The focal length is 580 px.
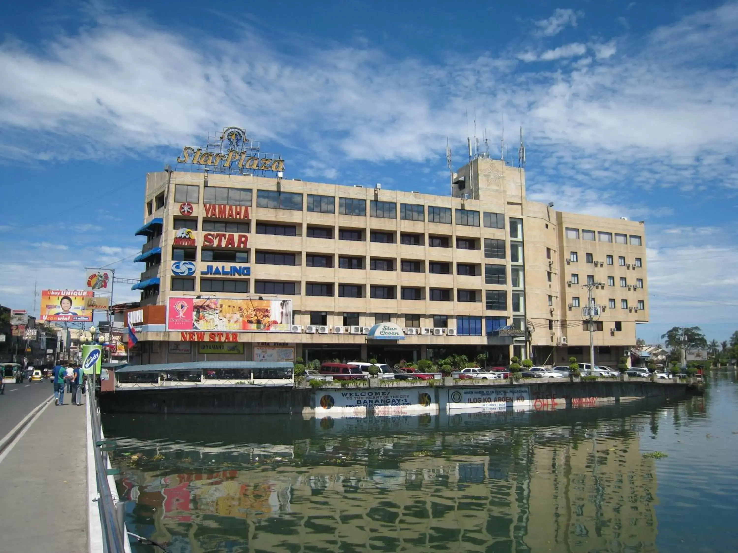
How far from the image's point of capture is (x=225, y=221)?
6397 centimetres

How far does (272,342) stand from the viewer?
206 feet

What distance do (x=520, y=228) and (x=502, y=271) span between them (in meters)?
6.95

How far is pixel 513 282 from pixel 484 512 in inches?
2346

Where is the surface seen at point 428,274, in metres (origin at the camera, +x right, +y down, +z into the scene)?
(7.28, -0.26, 71.25)

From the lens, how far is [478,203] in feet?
247

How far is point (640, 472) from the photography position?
86.9ft

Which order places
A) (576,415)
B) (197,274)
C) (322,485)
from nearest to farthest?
1. (322,485)
2. (576,415)
3. (197,274)

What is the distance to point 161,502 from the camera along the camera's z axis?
811 inches

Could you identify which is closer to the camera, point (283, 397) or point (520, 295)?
point (283, 397)

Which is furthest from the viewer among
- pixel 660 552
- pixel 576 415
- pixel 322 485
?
pixel 576 415

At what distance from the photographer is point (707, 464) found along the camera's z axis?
93.7 feet

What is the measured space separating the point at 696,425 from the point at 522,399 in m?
17.0

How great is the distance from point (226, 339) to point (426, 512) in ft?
144

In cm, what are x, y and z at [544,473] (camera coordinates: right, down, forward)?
(801, 899, 2639)

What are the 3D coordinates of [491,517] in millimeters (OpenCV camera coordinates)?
(4084, 8041, 19281)

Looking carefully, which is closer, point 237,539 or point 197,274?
point 237,539

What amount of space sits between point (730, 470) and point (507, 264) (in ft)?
164

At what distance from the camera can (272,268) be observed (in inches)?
2532

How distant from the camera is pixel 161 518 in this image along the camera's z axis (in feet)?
61.0

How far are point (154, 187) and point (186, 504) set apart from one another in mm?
53271

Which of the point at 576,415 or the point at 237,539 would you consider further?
the point at 576,415

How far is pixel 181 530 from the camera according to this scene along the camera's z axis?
17.5 m
